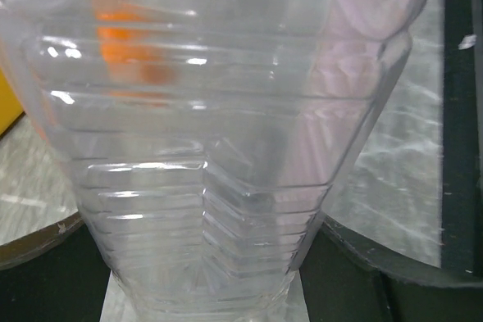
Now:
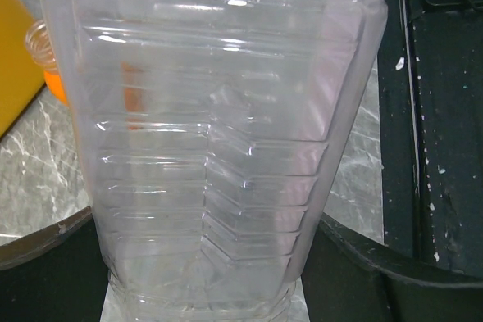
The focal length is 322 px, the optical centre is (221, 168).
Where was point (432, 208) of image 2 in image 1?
out of view
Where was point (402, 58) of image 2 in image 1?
[471, 36]
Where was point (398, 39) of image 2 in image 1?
[464, 15]
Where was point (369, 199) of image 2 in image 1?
[423, 189]
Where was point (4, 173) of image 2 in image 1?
[30, 138]
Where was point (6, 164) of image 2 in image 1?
[33, 129]
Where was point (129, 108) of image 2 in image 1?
moved
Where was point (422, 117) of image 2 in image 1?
out of view
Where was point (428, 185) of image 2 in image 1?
out of view
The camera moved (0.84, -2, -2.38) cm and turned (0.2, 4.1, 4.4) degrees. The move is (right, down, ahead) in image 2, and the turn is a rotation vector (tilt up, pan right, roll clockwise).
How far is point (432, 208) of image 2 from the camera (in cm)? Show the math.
Match in image 1: out of view, so can't triangulate
Depth ~ 25.1 cm
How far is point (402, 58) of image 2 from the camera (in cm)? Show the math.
Match in image 1: (471, 36)
Lens distortion: small
Corrected for the turn = (471, 36) rotated by (-0.2, -4.1, -4.4) degrees = (426, 27)
Disparity in y = 27 - 58 = -31 px
Pixels from centre = 27 - 168 = -141 px
Depth = (focal length * move down - pixels from centre * move ahead) / disparity = (322 * (-2) - (-141) * (-2.38)) / (-31) = (-644 - 335.58) / (-31) = -979.58 / (-31) = 31.6 cm
